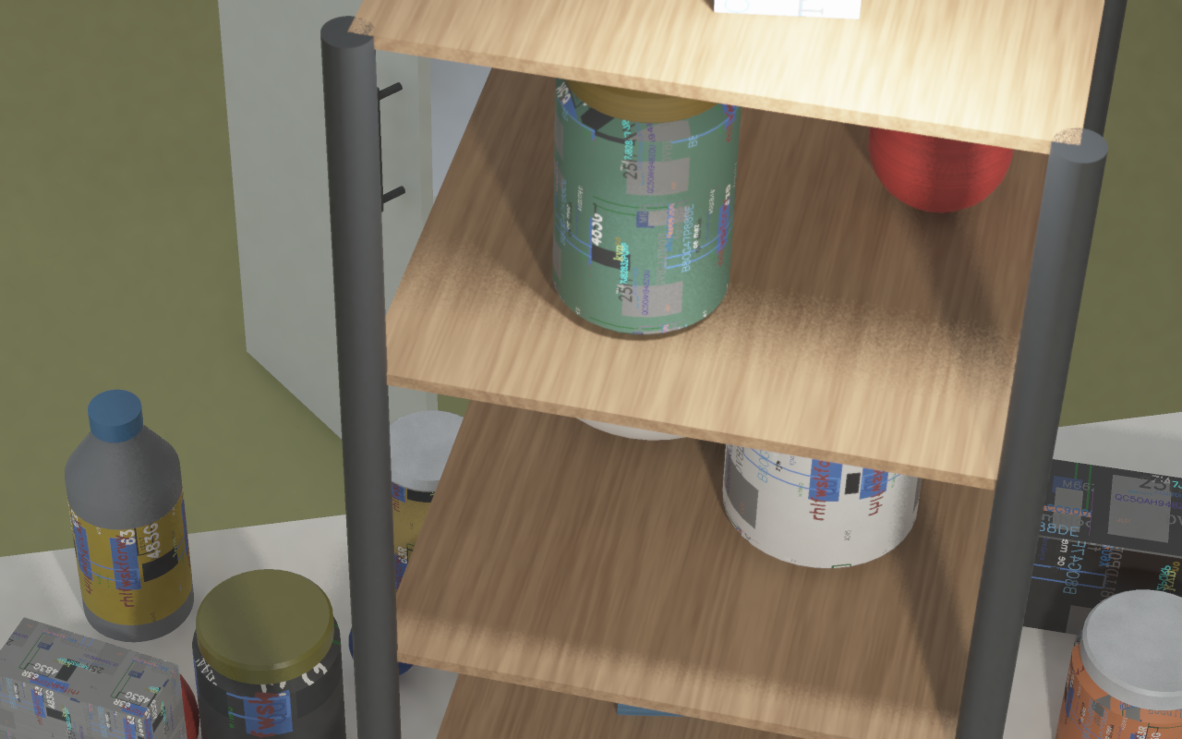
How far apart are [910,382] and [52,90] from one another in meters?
2.594

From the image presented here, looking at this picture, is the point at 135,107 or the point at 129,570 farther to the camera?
the point at 135,107

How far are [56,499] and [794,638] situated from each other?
1.919 metres

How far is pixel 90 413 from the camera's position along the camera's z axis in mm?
1631

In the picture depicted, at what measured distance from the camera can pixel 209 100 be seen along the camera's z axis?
3594 millimetres

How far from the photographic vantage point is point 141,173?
137.29 inches

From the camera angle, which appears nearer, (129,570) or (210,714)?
(210,714)

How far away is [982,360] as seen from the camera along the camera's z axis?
3.838 ft

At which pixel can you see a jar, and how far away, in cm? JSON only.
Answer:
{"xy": [269, 660], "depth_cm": 154.0}

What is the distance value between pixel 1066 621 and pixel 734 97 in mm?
782

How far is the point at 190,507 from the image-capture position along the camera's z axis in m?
3.079

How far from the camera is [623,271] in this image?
114.7 cm

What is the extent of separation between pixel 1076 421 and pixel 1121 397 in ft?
0.223

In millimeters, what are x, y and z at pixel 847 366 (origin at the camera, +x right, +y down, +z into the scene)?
(103, -1, 1166)

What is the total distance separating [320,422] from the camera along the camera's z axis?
317.8cm

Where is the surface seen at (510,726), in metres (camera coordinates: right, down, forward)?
(-0.040, 0.178, 1.455)

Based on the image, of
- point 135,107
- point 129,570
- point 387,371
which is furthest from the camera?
point 135,107

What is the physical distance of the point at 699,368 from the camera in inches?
45.79
